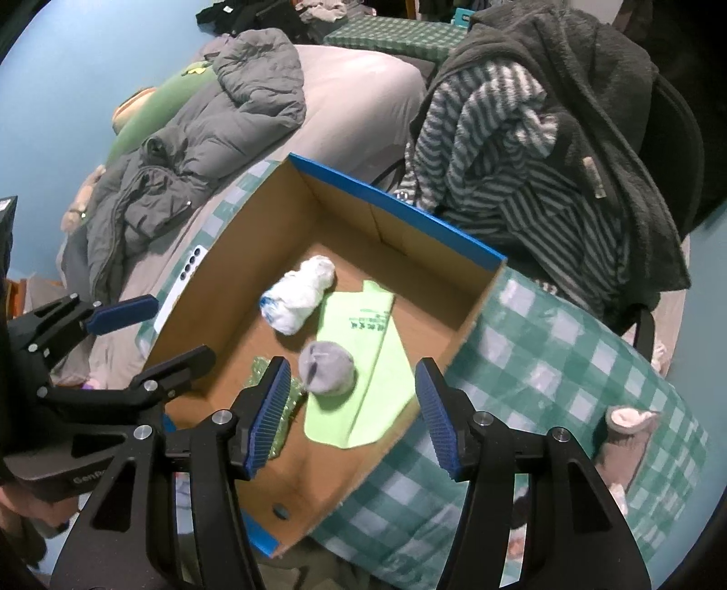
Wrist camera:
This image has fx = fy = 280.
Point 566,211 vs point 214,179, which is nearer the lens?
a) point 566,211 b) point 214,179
a)
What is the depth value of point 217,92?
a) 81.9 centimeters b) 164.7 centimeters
a)
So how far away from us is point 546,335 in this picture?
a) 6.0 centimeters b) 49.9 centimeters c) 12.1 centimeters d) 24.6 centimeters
d)
